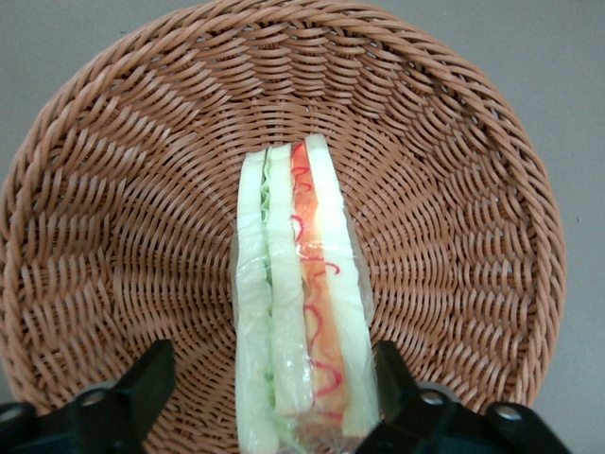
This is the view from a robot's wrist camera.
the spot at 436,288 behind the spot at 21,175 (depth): 5.6cm
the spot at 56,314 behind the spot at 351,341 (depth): 6.9cm
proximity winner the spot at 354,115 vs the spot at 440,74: the spot at 440,74
